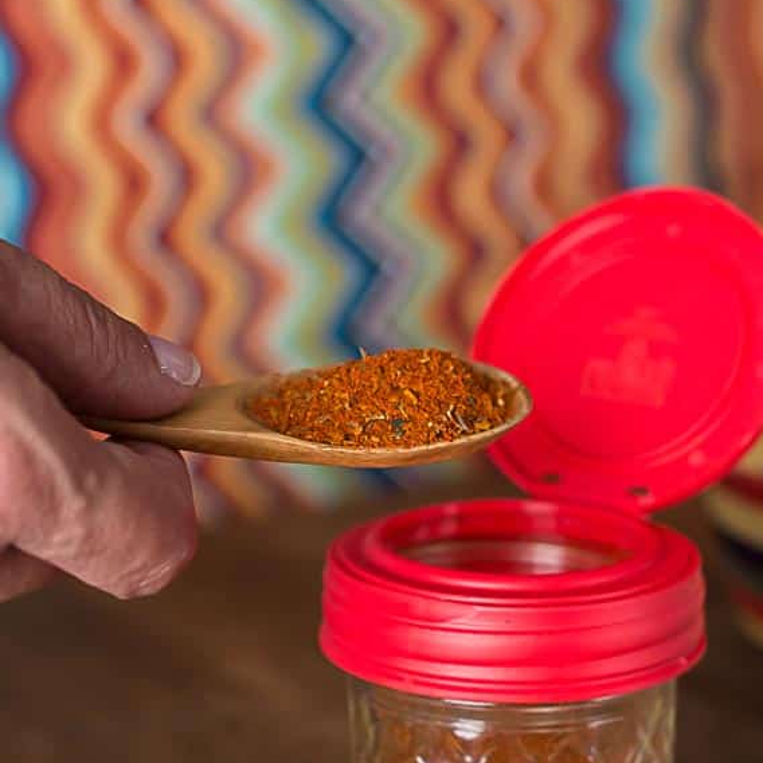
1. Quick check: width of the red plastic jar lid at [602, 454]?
about 2.5 inches
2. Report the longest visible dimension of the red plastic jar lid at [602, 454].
about 4.8 inches
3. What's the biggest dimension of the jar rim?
about 2.8 inches
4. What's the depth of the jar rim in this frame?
about 18.3 inches
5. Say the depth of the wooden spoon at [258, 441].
about 18.7 inches
